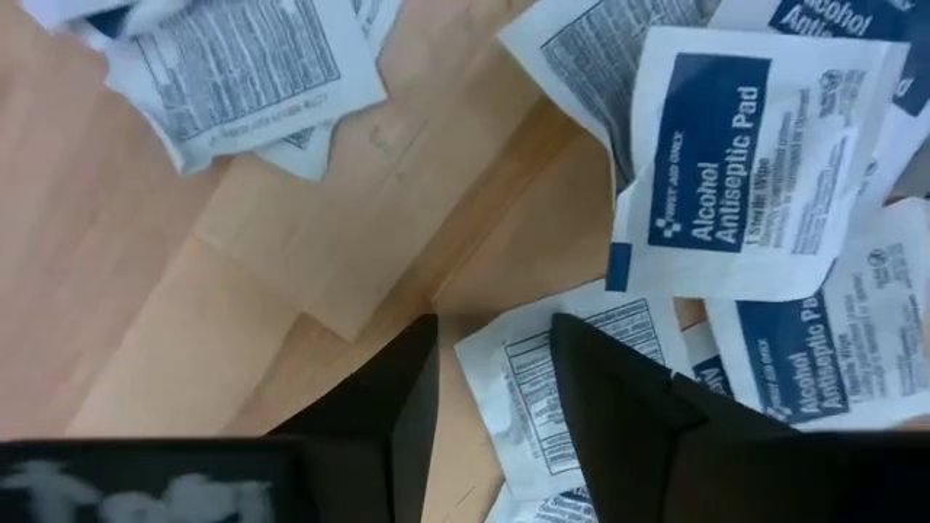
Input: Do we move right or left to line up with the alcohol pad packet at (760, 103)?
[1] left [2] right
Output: 2
